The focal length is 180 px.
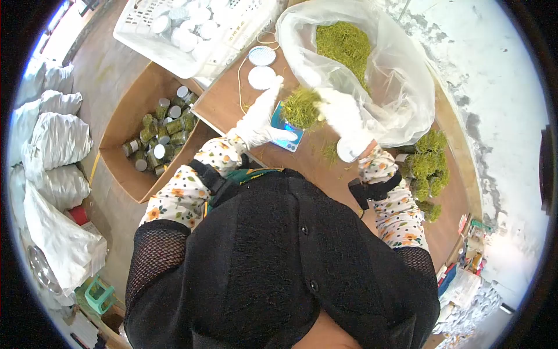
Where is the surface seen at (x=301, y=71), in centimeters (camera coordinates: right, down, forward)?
(5.8, -28.0, 44.4)

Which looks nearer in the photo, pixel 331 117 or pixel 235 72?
pixel 331 117

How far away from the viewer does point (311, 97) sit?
0.324 metres

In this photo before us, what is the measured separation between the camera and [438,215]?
508 millimetres

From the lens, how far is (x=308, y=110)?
369mm

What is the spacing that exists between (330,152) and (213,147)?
363mm

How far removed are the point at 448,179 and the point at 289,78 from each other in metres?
0.752

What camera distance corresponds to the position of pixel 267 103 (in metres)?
0.358

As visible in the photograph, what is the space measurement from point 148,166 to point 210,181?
0.988 m

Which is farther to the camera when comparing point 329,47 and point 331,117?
point 329,47

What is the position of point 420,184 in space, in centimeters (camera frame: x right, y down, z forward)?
(47.8, 4.6, 47.5)

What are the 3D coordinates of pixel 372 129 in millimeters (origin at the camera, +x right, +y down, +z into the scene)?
(247, -113, 429)

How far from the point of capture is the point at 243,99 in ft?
1.610

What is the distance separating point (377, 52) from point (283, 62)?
318 mm

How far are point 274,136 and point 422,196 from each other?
546 mm

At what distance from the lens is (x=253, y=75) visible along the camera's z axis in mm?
478

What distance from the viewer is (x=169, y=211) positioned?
0.778 feet

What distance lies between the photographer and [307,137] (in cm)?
53.2

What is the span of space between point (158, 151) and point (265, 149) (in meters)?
0.742

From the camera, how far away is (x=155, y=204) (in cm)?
23.8
